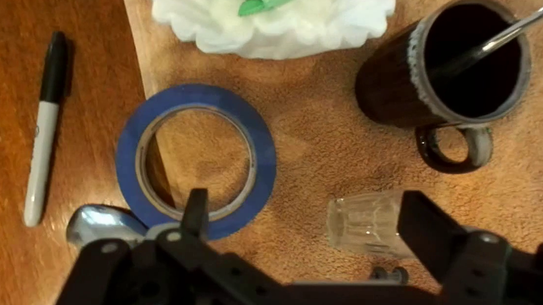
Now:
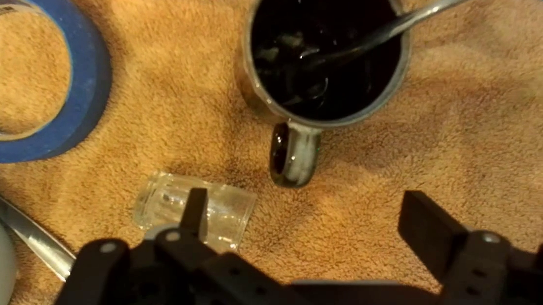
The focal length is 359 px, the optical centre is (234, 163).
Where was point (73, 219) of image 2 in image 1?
[276, 262]
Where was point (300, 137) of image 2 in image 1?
[476, 131]
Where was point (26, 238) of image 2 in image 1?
hidden
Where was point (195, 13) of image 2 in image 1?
[311, 67]
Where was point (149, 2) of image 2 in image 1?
[274, 70]
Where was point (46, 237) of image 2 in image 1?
hidden
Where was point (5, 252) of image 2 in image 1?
out of view
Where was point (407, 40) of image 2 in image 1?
[524, 37]
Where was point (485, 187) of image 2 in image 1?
out of view
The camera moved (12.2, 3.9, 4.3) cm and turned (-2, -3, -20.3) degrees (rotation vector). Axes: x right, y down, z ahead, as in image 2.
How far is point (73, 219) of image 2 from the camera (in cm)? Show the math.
Same point in image 1: (276, 262)
Lens distortion: small
Corrected for the turn = (276, 262) rotated by (2, 3, 20.3) degrees = (260, 261)
Disparity in x = 260 - 73 = 187 px
Pixels from centre = 260 - 234 = 26 px
Depth = (focal length * move right - pixels from centre * move ahead) / disparity = (359 * 12.2 - 26 * 4.3) / 187 = (4379.8 - 111.8) / 187 = 4268 / 187 = 22.8 cm
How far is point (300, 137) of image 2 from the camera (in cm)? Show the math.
Same point in image 1: (476, 131)
Lens distortion: small
Corrected for the turn = (476, 131) rotated by (2, 3, 20.3) degrees = (502, 210)
Disparity in x = 502 - 300 = 202 px
Pixels from centre = 502 - 234 = 268 px
Depth = (focal length * move right - pixels from centre * move ahead) / disparity = (359 * 12.2 - 268 * 4.3) / 202 = (4379.8 - 1152.4) / 202 = 3227.4 / 202 = 16.0 cm
